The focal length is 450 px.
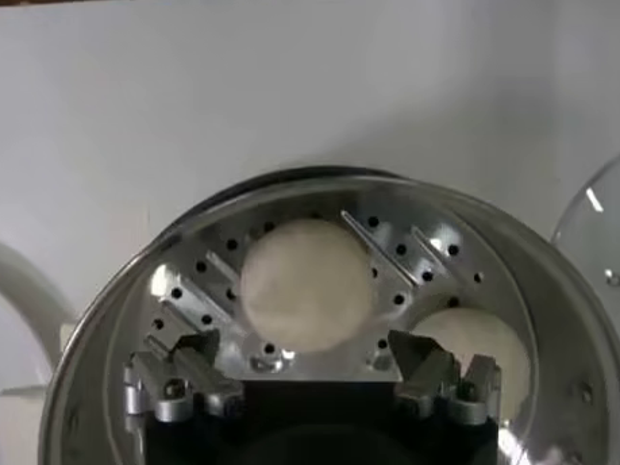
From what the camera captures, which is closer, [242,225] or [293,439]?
[293,439]

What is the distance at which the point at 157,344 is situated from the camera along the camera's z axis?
0.27m

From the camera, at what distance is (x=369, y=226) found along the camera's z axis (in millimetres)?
271

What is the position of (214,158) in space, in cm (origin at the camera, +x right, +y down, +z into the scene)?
(-8.7, -6.6, 40.1)

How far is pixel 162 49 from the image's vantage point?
0.38 metres

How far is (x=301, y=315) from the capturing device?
229 millimetres

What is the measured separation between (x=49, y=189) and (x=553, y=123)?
0.47m

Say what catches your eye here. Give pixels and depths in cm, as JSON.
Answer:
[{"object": "baozi", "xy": [307, 284], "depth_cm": 22.7}]

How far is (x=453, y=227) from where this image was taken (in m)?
0.28

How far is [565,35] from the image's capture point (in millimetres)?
433

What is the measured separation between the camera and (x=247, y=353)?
278 mm

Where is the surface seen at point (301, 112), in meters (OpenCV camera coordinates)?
(-0.008, -0.108, 0.408)

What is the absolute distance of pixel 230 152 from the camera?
40.3 centimetres

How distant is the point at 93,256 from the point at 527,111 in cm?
42.8

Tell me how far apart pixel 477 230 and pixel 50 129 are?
35.3cm

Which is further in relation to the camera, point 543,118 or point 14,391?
point 543,118

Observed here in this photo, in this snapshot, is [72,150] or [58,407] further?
[72,150]

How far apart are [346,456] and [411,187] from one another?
0.372 ft
